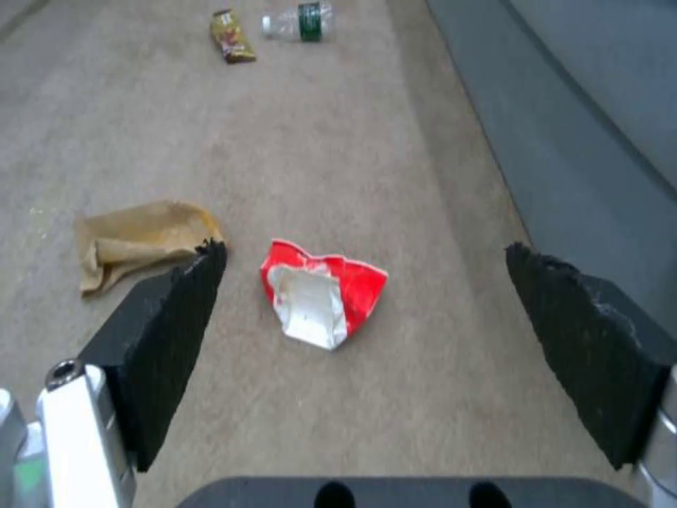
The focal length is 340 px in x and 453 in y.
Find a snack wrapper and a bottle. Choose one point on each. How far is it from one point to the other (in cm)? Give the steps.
Snack wrapper: at (226, 32), depth ≈ 83.2 cm
Bottle: at (309, 23), depth ≈ 82.6 cm
Gap in the image plane ≈ 20.3 cm
Depth gap = 83.2 − 82.6 = 0.6 cm
Total distance = √(gap in the image plane² + depth gap²) = √(20.3² + 0.6²) = 20.3 cm
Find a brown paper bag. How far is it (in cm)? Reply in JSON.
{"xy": [120, 242], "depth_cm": 42.1}
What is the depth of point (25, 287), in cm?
43.1
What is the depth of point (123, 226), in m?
0.42
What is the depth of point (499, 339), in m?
0.42
